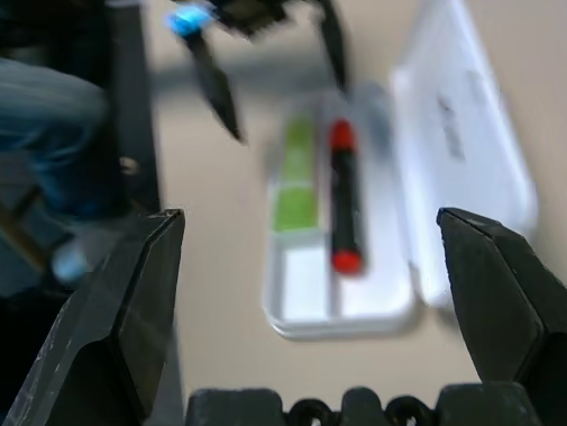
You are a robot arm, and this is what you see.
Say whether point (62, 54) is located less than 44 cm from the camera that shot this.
No.
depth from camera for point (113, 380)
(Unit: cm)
Approx. 8.2 cm.
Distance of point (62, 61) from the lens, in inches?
Approx. 32.8 in.
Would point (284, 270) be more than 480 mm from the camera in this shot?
No.
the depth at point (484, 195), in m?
Approx. 0.204 m.
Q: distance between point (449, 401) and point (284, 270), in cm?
Approx. 22.2 cm.
